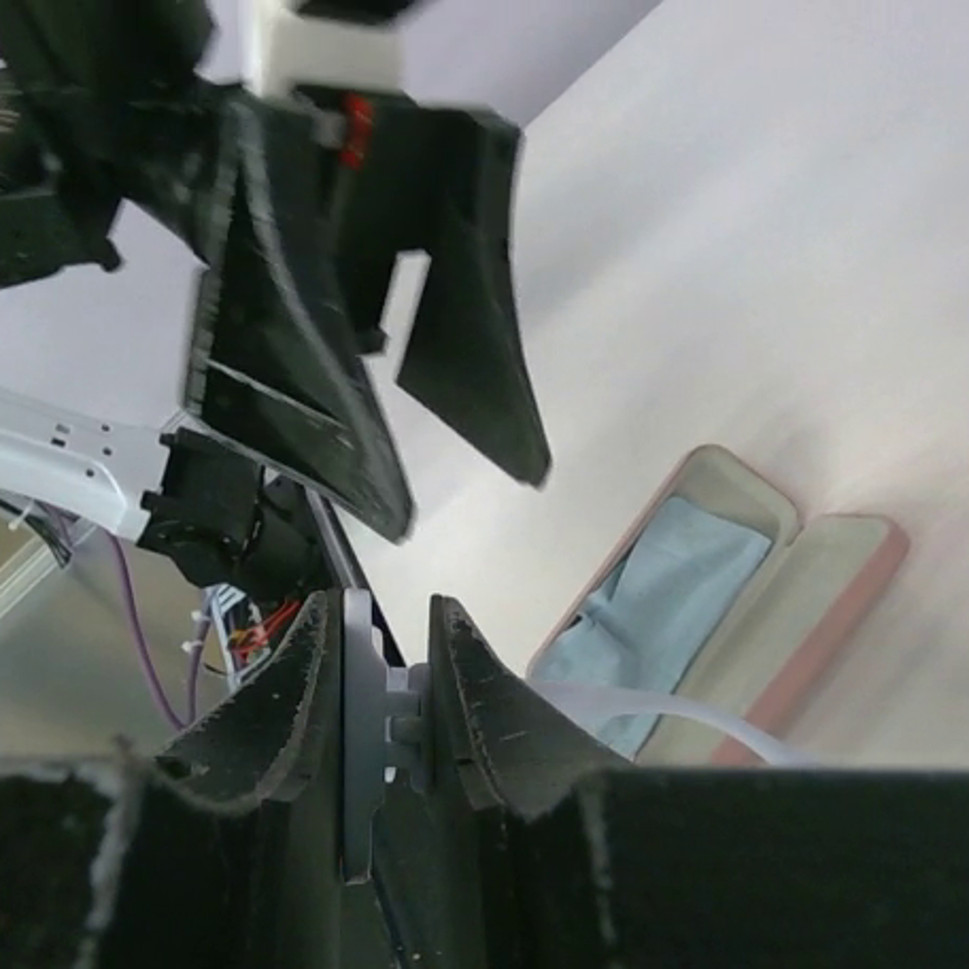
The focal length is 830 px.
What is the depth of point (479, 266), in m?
0.283
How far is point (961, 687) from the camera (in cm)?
36.0
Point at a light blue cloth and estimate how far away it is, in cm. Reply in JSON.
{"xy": [647, 621], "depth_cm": 42.7}
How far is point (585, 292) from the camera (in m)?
0.614
